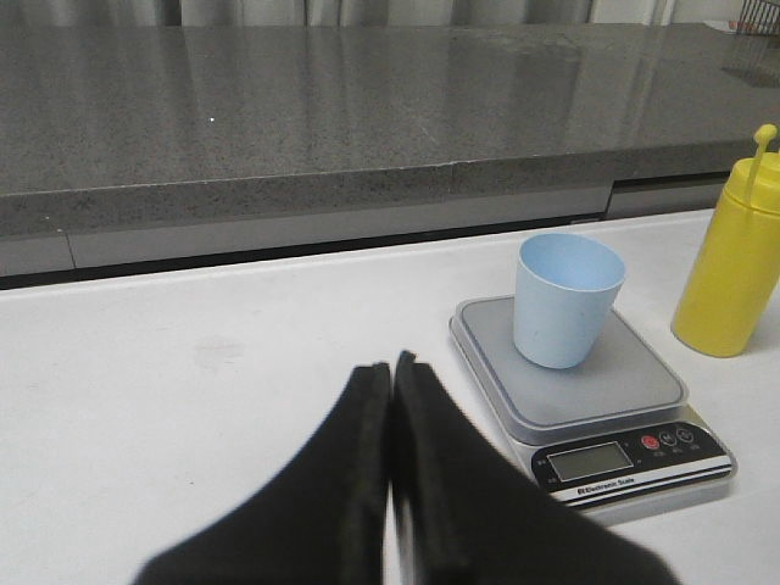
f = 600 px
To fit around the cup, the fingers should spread 2.5 inches.
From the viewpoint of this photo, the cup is 18.0 inches away.
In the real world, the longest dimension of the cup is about 4.0 inches.
